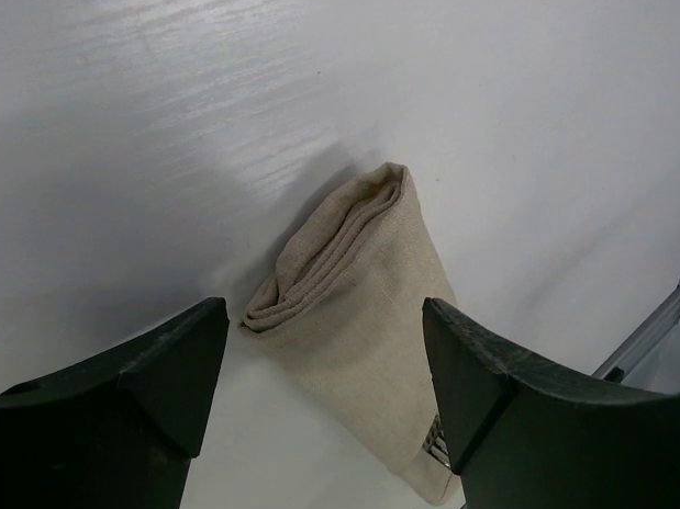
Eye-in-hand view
Which sits further from the lens, the point at (220,349) or the point at (269,275)? Tell me briefly. Answer: The point at (269,275).
Compute the depth of the point at (319,409) in camera coordinates. Give it in mm. Tell me briefly. Answer: Its depth is about 224 millimeters.
Is the point at (341,418) farther from the camera than the point at (387,173), or is it the other way around? Tell me briefly. Answer: The point at (341,418) lies farther out.
how far apart the point at (269,275) and the point at (387,173)
Give it in mm. Tell me briefly. Answer: Around 61 millimeters.
What's the spatial distance between the point at (59,260) and the point at (341,418) (mm)? Tell me briefly. Answer: About 136 millimeters, straight-line.
Is the point at (44,116) nearer than 80 millimeters to the camera or not? Write 1 for yes and 0 for no. Answer: 0
Give me the depth of the point at (59,260). Give it in mm. Tell me briefly. Answer: It's roughly 122 millimeters from the lens.
